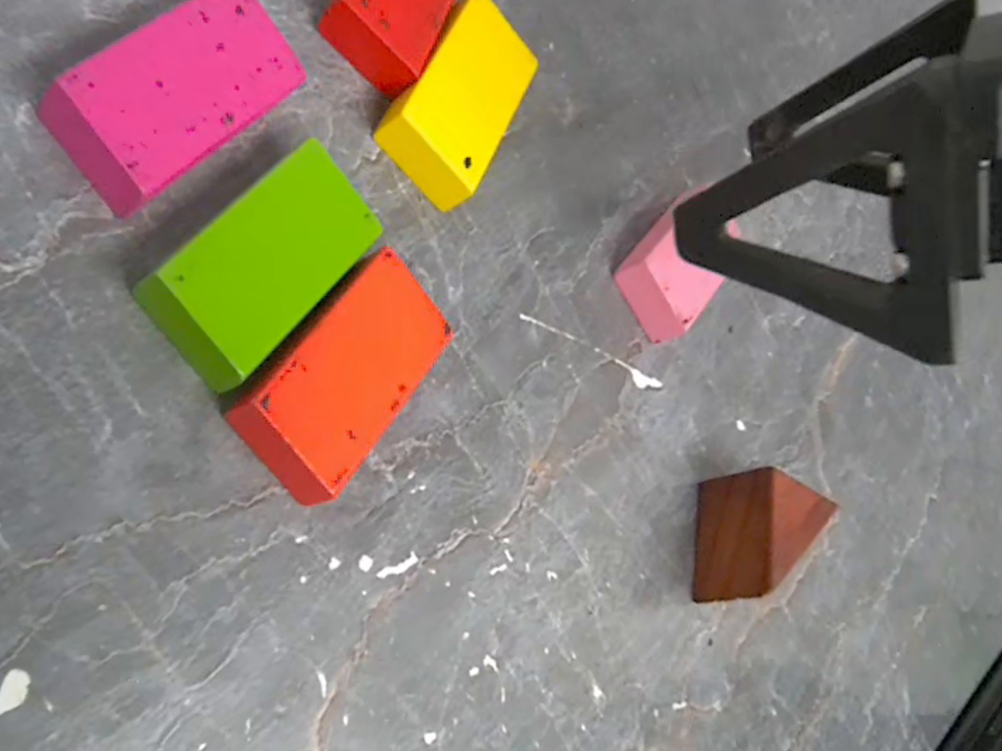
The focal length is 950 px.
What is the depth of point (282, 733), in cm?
21.7
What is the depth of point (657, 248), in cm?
31.8
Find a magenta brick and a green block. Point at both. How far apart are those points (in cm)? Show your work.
Magenta brick: at (198, 75), depth ≈ 21.9 cm
Green block: at (236, 292), depth ≈ 21.5 cm
Gap across the image ≈ 4.9 cm
Depth gap = 21.9 - 21.5 = 0.4 cm
Straight-line distance = √(gap across the image² + depth gap²) = √(4.9² + 0.4²) = 4.9 cm
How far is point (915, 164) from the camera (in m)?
0.221
